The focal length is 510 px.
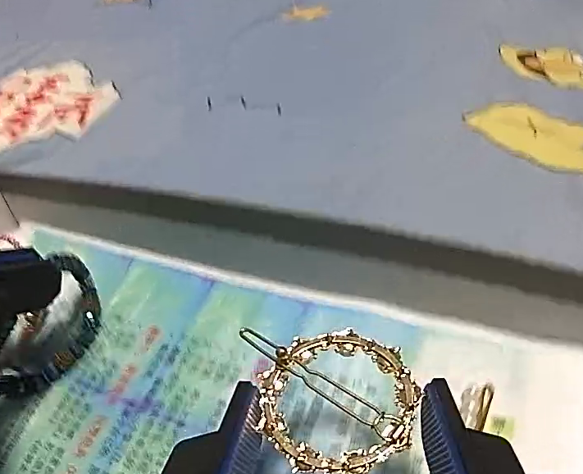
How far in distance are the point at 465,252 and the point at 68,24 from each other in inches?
19.70

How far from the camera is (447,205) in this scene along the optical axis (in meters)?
0.225

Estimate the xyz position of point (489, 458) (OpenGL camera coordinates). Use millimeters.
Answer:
(38, -42, -85)

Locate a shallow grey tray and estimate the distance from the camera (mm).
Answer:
(311, 237), 178 mm

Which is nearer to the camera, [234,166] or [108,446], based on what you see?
[108,446]

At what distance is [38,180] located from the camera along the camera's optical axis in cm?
21.6

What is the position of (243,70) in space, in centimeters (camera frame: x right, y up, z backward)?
(-3.6, 11.9, -34.9)

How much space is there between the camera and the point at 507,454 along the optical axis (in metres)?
0.086

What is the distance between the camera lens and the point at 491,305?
0.163m

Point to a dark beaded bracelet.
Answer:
[49,327]

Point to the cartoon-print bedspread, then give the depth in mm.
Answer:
[361,81], 323 mm

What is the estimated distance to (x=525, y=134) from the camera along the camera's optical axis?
27.0cm

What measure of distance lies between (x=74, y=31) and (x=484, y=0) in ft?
1.417

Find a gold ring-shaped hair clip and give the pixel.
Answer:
(340, 405)

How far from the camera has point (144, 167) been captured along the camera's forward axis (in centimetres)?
26.5

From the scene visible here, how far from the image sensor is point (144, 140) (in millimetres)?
286

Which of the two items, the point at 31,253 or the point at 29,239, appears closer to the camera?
the point at 31,253

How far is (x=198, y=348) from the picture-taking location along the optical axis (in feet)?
0.578

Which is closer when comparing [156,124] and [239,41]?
[156,124]

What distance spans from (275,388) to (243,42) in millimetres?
337

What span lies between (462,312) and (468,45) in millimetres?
290
